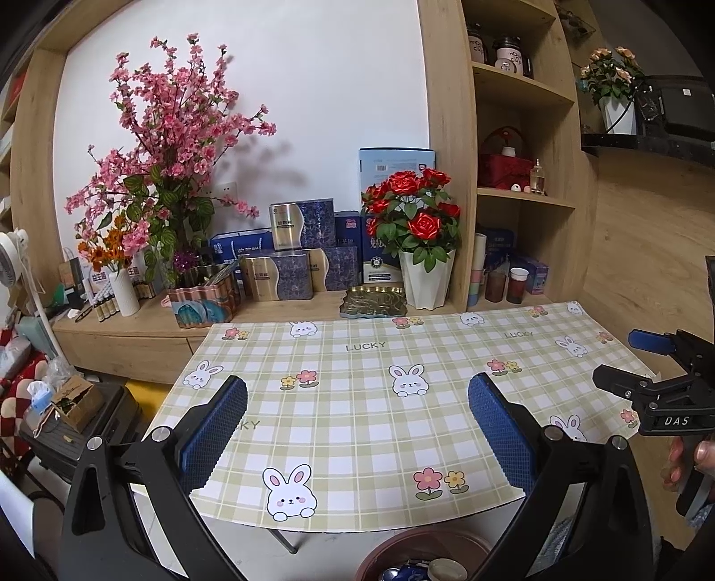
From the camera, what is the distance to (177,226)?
86.3 cm

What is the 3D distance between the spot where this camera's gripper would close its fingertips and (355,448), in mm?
325

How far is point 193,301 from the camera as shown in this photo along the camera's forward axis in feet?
2.46

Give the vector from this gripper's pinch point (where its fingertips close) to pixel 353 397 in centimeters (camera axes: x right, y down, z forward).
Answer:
(-0.4, 15.2, 36.0)

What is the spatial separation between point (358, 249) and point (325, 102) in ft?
1.94

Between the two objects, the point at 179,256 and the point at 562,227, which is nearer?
the point at 562,227

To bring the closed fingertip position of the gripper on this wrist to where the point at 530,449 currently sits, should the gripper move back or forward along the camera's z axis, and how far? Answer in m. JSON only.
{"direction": "back", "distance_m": 0.069}

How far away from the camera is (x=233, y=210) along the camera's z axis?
1.00 metres

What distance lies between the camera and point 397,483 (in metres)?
0.32

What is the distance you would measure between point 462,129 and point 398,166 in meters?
0.30

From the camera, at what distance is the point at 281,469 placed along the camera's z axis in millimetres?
346

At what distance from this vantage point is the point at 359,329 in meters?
0.71

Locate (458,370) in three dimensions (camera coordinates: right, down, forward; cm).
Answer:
(21.7, 15.4, 53.9)

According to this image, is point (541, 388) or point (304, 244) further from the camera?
point (304, 244)

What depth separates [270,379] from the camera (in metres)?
0.54

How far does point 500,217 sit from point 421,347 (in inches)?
29.50

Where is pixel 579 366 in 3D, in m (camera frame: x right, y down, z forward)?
(0.544, 0.167, 0.488)

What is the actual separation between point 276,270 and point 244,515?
750 mm

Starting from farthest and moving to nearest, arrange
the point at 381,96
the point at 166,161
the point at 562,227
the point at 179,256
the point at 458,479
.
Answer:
the point at 179,256
the point at 381,96
the point at 562,227
the point at 166,161
the point at 458,479

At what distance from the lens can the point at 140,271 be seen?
972mm

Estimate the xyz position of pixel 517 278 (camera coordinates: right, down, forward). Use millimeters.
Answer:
(548, -65, 815)

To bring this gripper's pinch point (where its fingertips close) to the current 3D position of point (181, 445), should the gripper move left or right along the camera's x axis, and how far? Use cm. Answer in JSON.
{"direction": "left", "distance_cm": 5.3}

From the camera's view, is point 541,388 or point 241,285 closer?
point 541,388

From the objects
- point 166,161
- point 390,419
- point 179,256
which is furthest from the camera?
point 179,256

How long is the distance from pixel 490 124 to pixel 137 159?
1311 mm

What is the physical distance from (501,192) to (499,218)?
420 millimetres

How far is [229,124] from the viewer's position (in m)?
0.67
